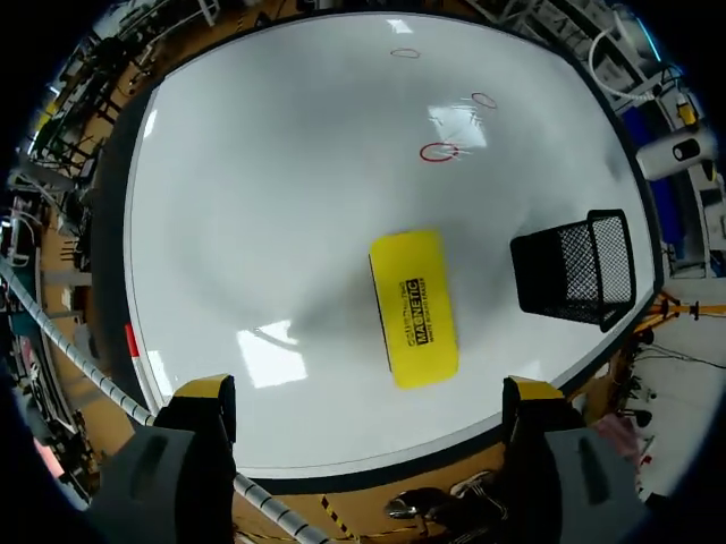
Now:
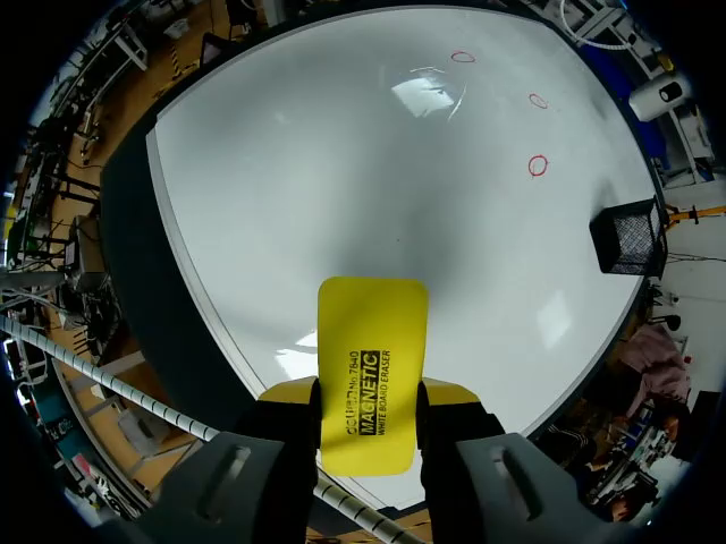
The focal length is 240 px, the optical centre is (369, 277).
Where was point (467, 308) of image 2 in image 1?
[274, 270]
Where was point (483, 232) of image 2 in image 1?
[319, 200]
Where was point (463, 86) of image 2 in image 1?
[381, 75]
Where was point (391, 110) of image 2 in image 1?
[292, 91]
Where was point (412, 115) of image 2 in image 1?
[307, 95]
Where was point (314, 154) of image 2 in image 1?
[221, 121]
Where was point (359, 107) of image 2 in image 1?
[270, 88]
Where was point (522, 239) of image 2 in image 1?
[371, 219]
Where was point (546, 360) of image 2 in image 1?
[380, 386]
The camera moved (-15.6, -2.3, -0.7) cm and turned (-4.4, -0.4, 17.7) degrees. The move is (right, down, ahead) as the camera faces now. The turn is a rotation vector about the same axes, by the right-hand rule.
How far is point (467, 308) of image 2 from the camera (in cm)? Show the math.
In image 1: (274, 270)
Lens distortion: too large to triangulate
Estimated depth ≈ 18.6 cm
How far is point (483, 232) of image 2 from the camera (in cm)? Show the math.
In image 1: (319, 200)
Lens distortion: too large to triangulate
Estimated depth ≈ 18.6 cm
